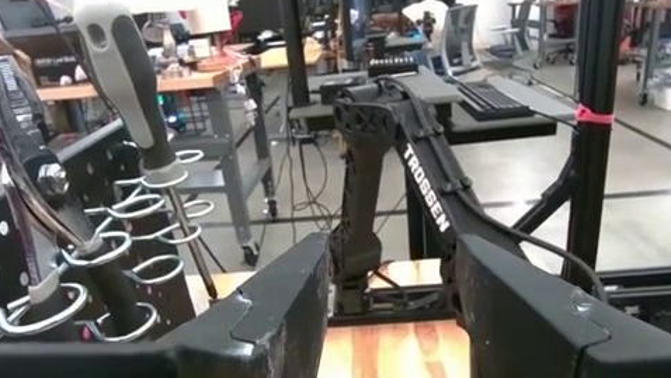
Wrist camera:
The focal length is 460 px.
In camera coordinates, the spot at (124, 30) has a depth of 22 cm.
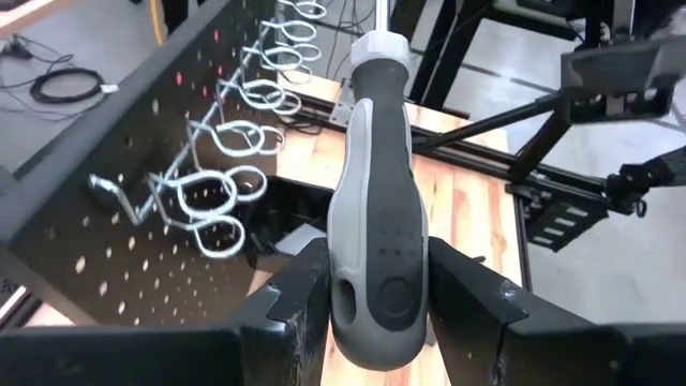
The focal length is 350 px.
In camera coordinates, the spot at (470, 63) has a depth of 285 cm.
